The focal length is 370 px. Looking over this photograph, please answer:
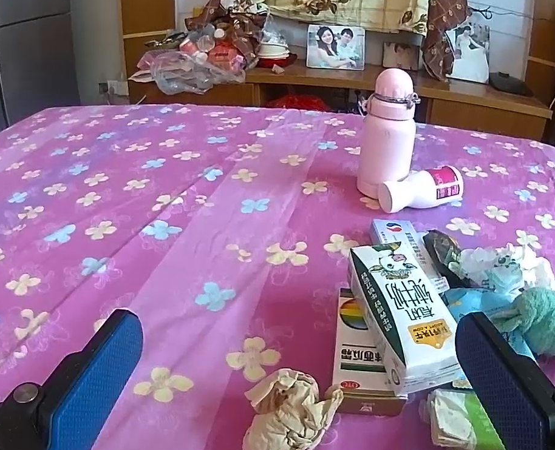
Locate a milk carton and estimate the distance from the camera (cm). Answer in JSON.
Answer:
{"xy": [402, 321], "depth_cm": 22.0}

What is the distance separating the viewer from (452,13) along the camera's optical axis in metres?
1.206

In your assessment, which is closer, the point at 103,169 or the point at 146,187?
the point at 146,187

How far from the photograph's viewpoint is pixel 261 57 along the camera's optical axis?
146.8cm

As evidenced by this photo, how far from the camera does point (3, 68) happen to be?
1.168 m

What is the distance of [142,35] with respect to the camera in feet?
5.653

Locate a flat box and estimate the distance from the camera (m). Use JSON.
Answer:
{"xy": [359, 364], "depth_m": 0.236}

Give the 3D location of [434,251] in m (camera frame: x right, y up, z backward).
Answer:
(0.152, -0.026, -0.341)

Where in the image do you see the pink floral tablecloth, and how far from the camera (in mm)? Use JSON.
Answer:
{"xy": [183, 206], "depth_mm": 466}

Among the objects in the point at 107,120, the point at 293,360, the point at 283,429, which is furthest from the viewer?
the point at 107,120

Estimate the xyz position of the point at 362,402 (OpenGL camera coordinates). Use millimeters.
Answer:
(54, -117, -220)

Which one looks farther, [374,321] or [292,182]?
[292,182]

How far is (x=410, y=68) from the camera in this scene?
60.39 inches

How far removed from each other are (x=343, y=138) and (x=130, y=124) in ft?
1.557

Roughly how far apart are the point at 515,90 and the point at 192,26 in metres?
1.504

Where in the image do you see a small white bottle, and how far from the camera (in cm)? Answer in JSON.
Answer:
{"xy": [423, 189], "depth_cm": 43.2}

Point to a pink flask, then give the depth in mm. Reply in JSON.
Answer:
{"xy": [387, 133], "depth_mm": 428}

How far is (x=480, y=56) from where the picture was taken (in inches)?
55.50

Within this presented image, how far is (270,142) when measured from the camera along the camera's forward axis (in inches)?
25.72

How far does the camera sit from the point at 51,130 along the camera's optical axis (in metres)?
0.787

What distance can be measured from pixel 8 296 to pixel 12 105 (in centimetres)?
144.5

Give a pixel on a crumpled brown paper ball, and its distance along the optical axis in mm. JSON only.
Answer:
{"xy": [289, 415], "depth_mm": 195}

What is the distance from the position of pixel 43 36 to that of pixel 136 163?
4.622 feet
